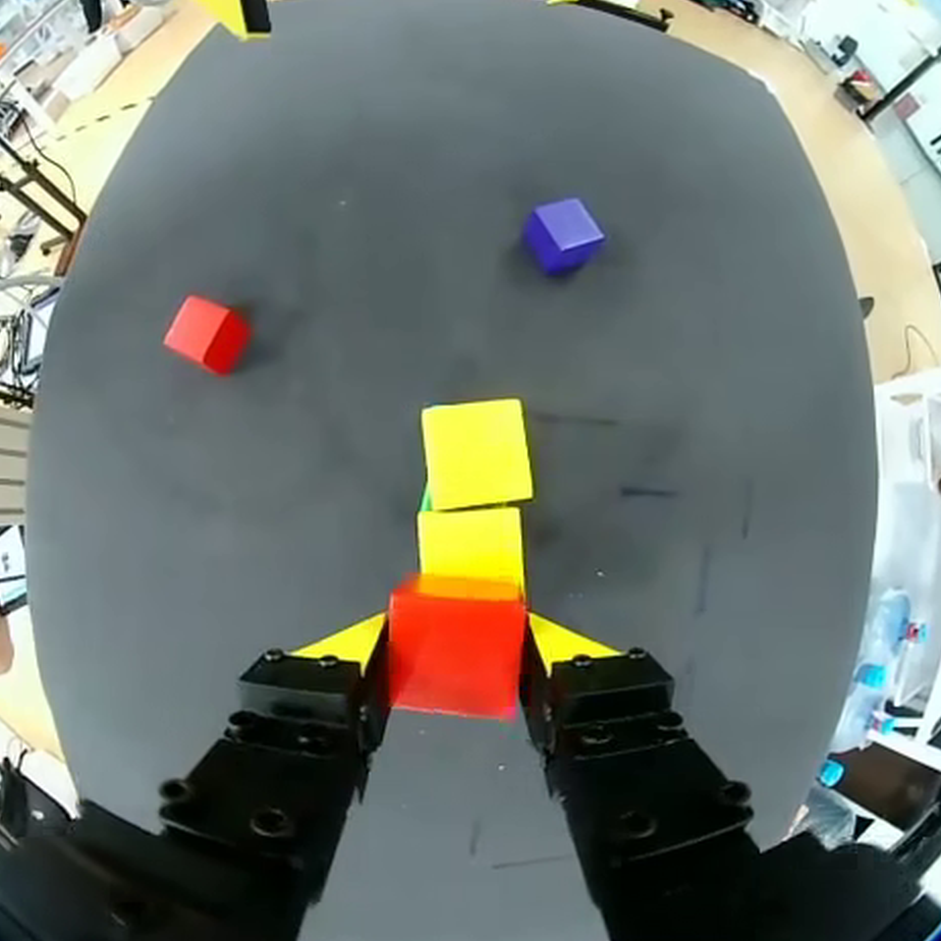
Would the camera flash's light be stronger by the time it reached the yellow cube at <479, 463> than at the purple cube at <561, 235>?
Yes
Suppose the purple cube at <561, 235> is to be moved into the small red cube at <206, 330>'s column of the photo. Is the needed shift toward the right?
No
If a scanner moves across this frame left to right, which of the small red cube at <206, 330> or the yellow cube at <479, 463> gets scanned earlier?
The small red cube
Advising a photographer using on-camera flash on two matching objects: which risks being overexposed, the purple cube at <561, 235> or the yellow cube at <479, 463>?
The yellow cube
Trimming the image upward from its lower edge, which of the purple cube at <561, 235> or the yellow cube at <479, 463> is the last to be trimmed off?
The purple cube
